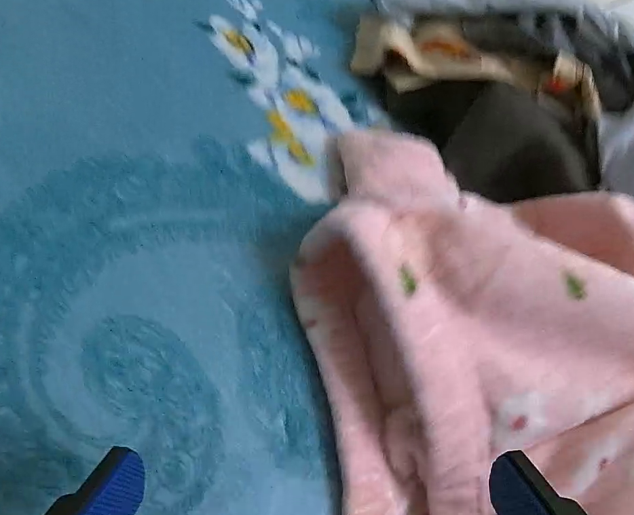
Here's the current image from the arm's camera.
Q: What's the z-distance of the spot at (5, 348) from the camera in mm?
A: 130
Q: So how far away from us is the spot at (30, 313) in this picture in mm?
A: 140
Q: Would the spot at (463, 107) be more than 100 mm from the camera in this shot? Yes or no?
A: yes
